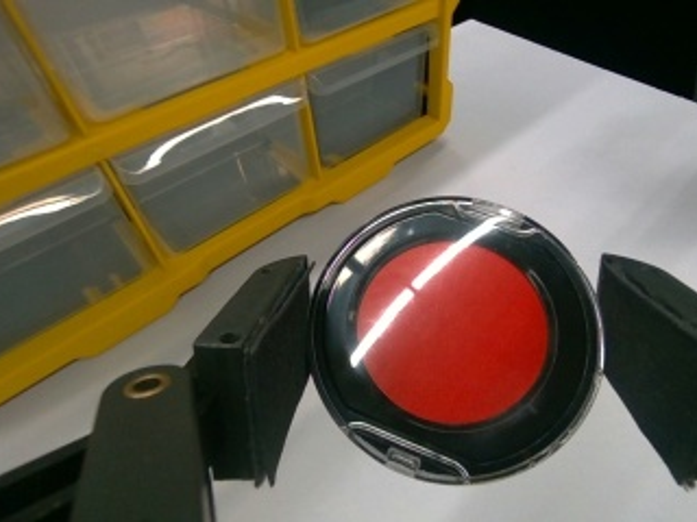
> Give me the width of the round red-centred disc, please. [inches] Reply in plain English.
Width-wise, the round red-centred disc comes in at 1.3 inches.
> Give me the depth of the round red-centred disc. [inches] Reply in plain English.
The round red-centred disc has a depth from the camera of 3.4 inches.
